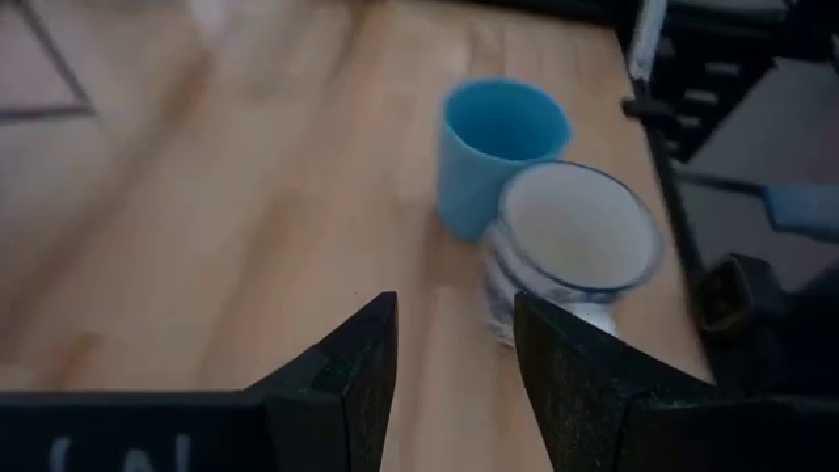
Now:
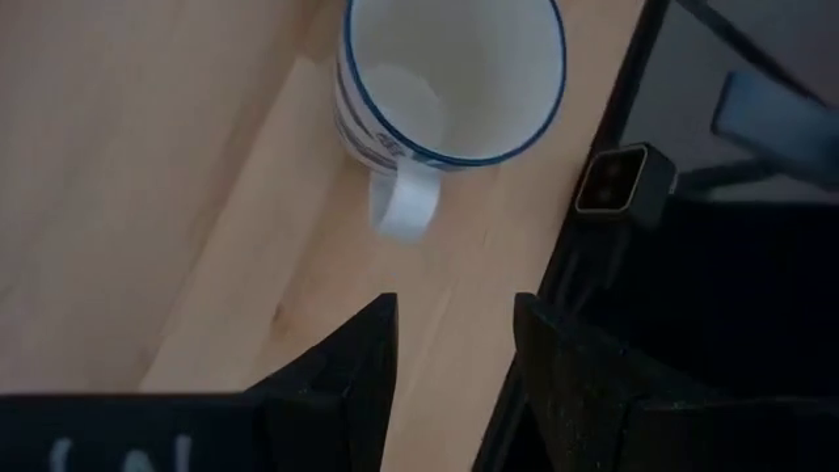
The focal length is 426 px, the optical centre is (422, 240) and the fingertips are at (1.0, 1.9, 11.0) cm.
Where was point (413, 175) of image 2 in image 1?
[588, 312]
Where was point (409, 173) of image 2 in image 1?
[585, 312]
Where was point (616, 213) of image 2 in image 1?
[744, 315]
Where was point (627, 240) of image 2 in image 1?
[773, 336]
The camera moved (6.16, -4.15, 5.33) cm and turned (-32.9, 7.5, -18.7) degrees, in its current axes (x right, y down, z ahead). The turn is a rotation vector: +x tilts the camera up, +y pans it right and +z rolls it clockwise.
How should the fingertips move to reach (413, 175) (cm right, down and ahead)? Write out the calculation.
In image 1: (588, 312)
Lens distortion: small
Without the rotation = (588, 312) rotated by (32.9, -7.5, 18.7) degrees = (540, 106)
Parallax in x = 540 − 413 = 127 px
Pixels from centre = 540 − 422 = 118 px
Depth = (focal length × move right − pixels from centre × move ahead) ÷ parallax = (426 × 6.16 − 118 × 5.33) ÷ 127 = (2624.16 − 628.94) ÷ 127 = 1995.22 ÷ 127 = 15.7 cm
Right of the camera = (x − centre x) × depth ÷ focal length = (413 − 422) × 15.7 ÷ 426 = -0.3 cm
Down from the camera = (y − centre y) × depth ÷ focal length = (175 − 240) × 15.7 ÷ 426 = -2.4 cm
Offset = (right, down, depth) − fingertips = (-0.3, -2.4, 15.7) − (1.0, 1.9, 11.0) = (-1.3, -4.3, 4.7) cm
Would closing now pinch that exact spot? no
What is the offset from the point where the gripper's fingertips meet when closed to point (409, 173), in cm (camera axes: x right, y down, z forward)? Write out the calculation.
In image 1: (585, 312)
Lens distortion: small
Without the rotation = (585, 312) rotated by (32.9, -7.5, 18.7) degrees = (538, 105)
Parallax in x = 538 − 409 = 129 px
Pixels from centre = 538 − 422 = 116 px
Depth = (focal length × move right − pixels from centre × move ahead) ÷ parallax = (426 × 6.16 − 116 × 5.33) ÷ 129 = (2624.16 − 618.28) ÷ 129 = 2005.88 ÷ 129 = 15.5 cm
Right of the camera = (x − centre x) × depth ÷ focal length = (409 − 422) × 15.5 ÷ 426 = -0.5 cm
Down from the camera = (y − centre y) × depth ÷ focal length = (173 − 240) × 15.5 ÷ 426 = -2.4 cm
Offset = (right, down, depth) − fingertips = (-0.5, -2.4, 15.5) − (1.0, 1.9, 11.0) = (-1.5, -4.3, 4.5) cm
Would closing now pinch that exact spot? no
